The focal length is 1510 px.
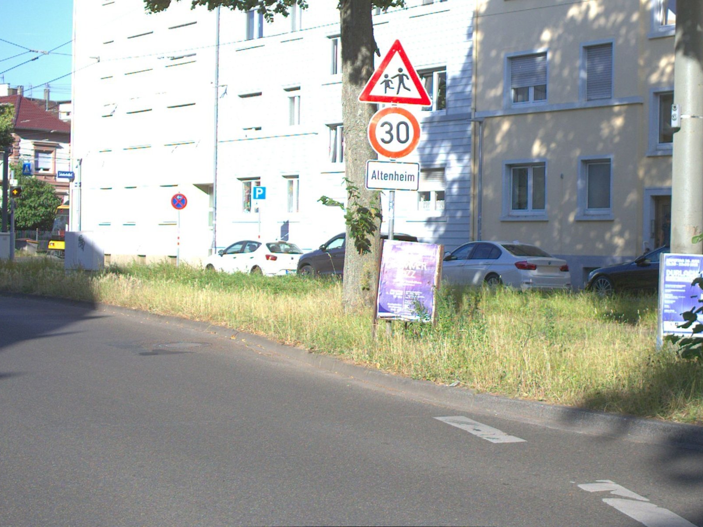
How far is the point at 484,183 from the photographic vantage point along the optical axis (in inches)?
1671

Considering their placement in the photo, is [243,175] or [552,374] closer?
[552,374]

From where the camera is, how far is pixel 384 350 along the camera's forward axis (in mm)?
15526

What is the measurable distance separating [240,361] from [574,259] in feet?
63.0

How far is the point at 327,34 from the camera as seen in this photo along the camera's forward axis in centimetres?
4926

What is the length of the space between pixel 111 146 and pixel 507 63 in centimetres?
2551

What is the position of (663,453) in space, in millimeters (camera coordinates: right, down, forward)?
(2045, 1241, 9867)

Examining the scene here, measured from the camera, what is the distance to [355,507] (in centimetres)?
816

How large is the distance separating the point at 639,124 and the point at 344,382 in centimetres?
2463

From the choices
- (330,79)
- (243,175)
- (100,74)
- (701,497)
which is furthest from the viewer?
(100,74)

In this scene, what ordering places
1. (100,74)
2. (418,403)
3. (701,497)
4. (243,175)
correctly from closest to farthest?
(701,497) < (418,403) < (243,175) < (100,74)

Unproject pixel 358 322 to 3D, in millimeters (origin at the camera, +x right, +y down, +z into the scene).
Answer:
(90, 778, 20073)

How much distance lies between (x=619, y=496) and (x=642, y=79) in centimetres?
3027

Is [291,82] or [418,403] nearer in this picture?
[418,403]

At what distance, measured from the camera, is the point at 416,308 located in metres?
14.1

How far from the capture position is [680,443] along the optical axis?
10332mm

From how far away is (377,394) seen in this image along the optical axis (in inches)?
530

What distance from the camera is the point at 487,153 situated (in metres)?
42.4

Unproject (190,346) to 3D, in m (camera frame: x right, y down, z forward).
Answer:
(-1.99, 1.02, 18.60)

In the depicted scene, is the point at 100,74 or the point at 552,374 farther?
the point at 100,74

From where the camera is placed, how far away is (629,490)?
8.57m

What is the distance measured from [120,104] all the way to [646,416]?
173ft

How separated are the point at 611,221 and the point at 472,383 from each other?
26.0 m
